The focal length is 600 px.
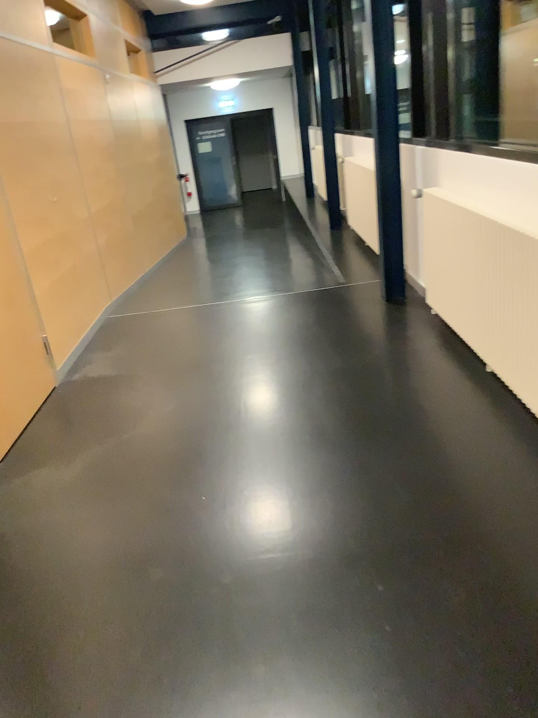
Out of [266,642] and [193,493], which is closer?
[266,642]

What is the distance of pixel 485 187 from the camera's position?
2.95 meters

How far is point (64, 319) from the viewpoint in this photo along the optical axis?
13.4 ft

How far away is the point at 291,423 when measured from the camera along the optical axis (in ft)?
9.45

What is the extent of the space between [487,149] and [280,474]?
6.12ft

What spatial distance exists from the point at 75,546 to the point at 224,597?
67cm

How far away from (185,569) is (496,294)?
1793mm

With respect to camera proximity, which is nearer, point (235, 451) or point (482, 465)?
point (482, 465)

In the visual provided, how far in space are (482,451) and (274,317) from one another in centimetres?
223

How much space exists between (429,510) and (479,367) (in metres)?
1.28

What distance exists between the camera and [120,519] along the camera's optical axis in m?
2.35

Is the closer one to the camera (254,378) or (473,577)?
(473,577)

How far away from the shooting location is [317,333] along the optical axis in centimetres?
397

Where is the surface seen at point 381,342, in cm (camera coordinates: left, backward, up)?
(-70, -370, 6)

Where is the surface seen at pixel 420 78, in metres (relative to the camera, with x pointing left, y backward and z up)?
(-1.06, -4.14, 1.89)

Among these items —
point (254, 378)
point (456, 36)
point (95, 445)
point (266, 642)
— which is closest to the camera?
point (266, 642)

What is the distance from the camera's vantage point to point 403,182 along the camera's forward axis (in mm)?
4285

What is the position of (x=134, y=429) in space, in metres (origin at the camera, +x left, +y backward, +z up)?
(0.68, -3.04, -0.40)

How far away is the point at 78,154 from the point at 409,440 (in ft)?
12.3

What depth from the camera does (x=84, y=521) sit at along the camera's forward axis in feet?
7.73

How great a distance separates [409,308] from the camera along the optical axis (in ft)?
14.0

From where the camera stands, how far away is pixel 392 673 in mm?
1553

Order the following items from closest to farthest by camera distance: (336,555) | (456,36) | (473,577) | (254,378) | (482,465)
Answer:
(473,577) → (336,555) → (482,465) → (254,378) → (456,36)
